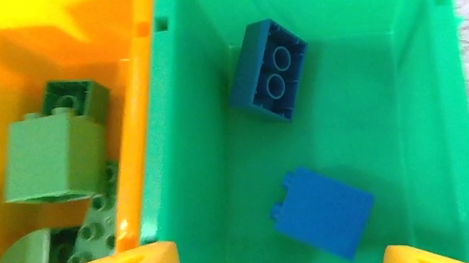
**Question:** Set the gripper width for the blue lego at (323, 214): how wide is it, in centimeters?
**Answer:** 3.8 centimeters

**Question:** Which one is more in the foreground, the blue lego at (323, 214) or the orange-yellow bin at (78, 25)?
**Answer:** The blue lego

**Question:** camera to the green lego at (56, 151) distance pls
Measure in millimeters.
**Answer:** 171 millimeters

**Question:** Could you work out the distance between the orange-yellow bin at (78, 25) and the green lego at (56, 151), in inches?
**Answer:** 2.9 inches

